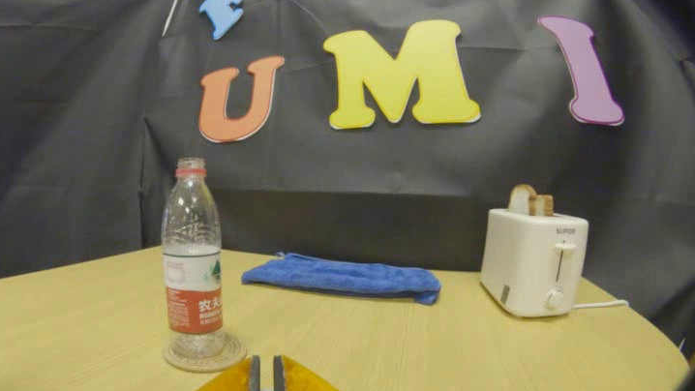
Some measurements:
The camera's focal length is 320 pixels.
Can you estimate how far the round coaster at [205, 357] is from pixel [272, 308]? A rough figure will do. Say it as you would aloud. Answer: seventeen centimetres
I need to know if the bottle at [193, 259] is closer than 33 centimetres to the camera. Write 1 for yes and 0 for no. Answer: 1
Which one is closer to the lens, the round coaster at [205, 357] or pixel [372, 104], in this image? Answer: the round coaster at [205, 357]
Find the depth of pixel [82, 293]. A rough figure will do. Say it as you would aloud. Answer: thirty-five centimetres
Is pixel [182, 316] or pixel [465, 83] the nearer one? Answer: pixel [182, 316]
